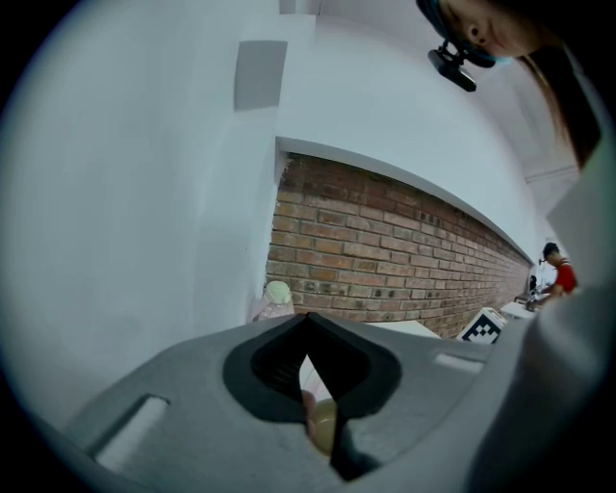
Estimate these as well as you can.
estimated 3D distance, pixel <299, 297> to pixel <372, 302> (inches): 13.5
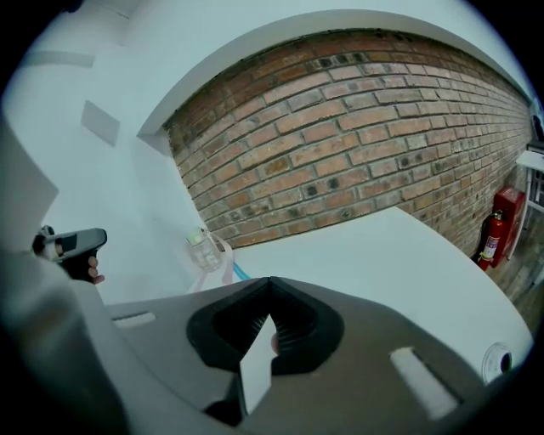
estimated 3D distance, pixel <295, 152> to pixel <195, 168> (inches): 16.4
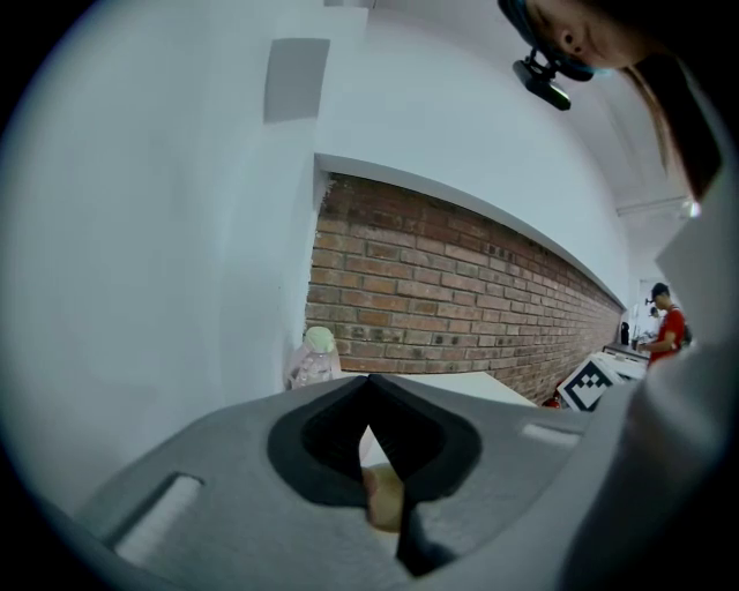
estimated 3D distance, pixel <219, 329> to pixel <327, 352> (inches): 10.7
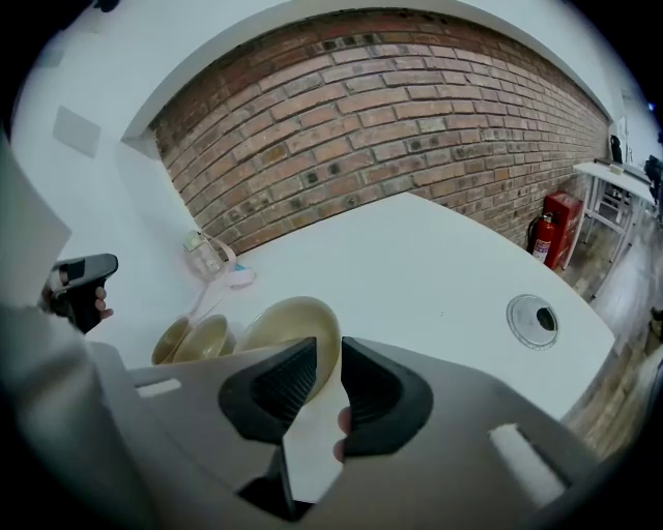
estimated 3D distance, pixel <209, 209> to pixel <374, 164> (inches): 24.7
